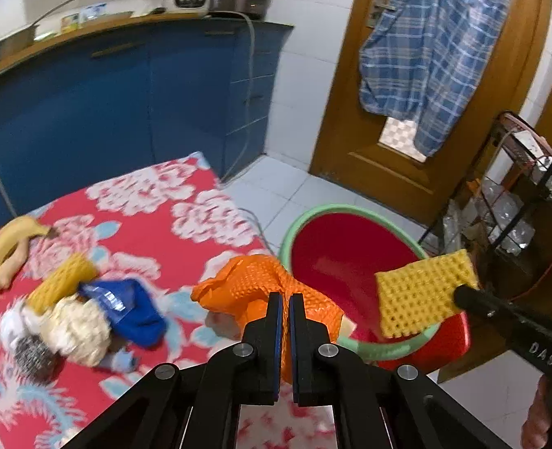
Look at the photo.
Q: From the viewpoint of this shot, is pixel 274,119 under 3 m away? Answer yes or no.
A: Yes
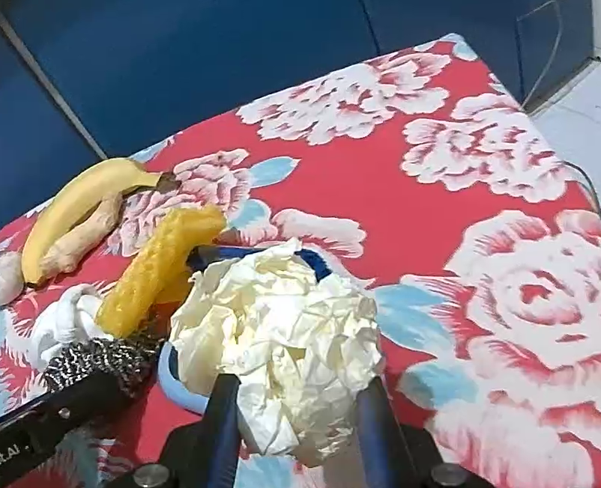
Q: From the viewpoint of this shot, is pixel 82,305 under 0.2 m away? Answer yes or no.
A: No
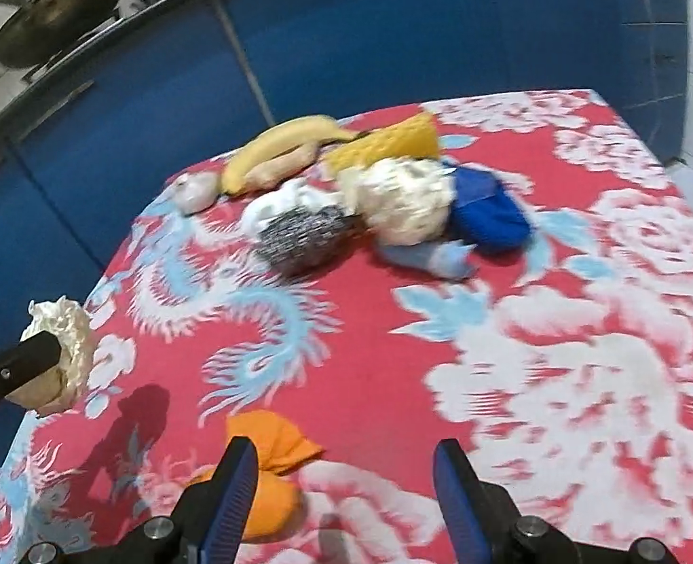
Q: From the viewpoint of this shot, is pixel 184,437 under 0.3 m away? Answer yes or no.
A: Yes
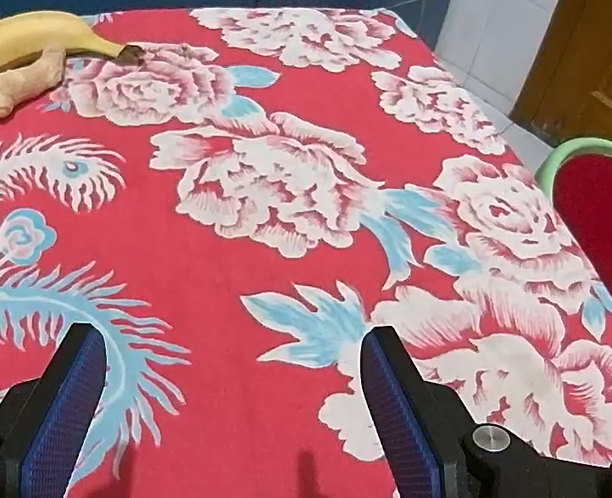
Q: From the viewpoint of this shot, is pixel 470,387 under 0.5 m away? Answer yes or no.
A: Yes
